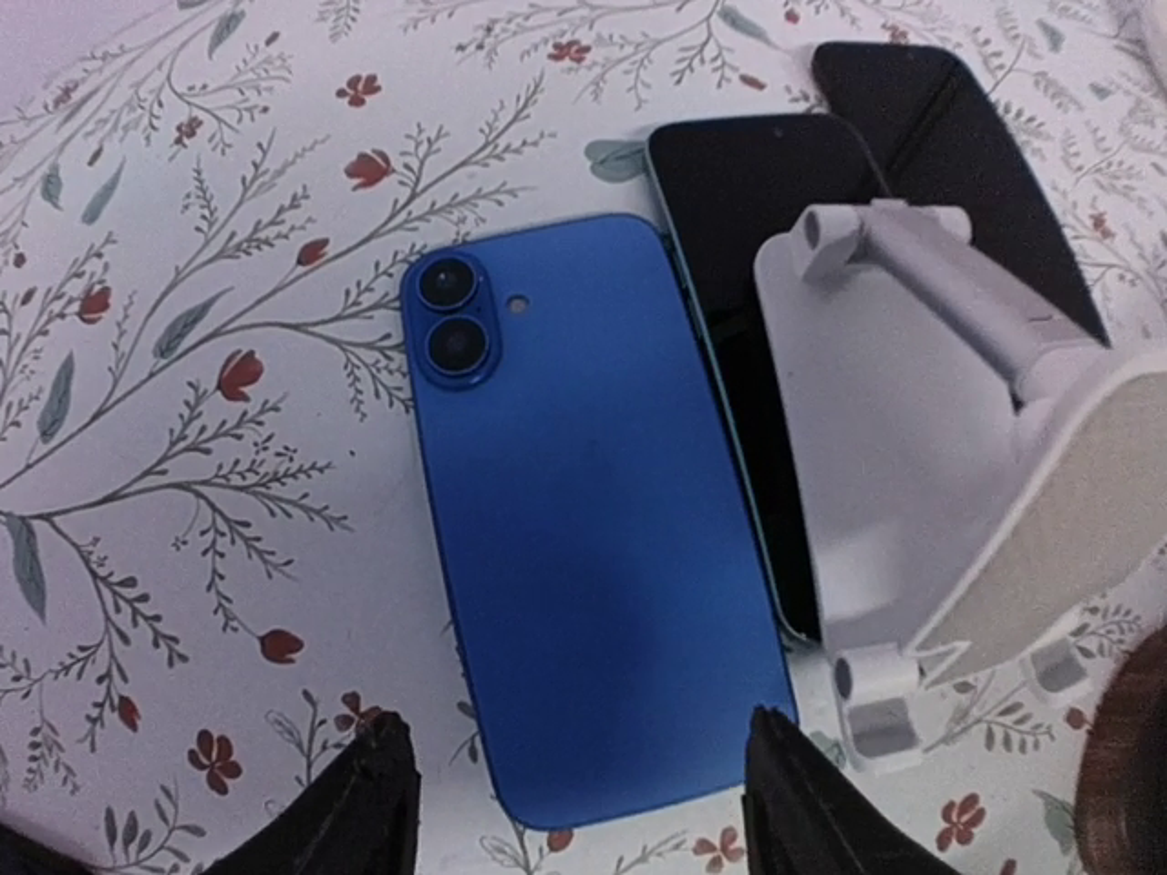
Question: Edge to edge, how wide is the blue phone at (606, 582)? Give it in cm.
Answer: Around 7.0 cm.

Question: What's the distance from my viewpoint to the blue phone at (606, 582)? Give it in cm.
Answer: Around 13.5 cm.

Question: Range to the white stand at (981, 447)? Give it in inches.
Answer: Around 5.1 in.

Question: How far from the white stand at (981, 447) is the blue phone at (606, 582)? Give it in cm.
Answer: Around 9.6 cm.

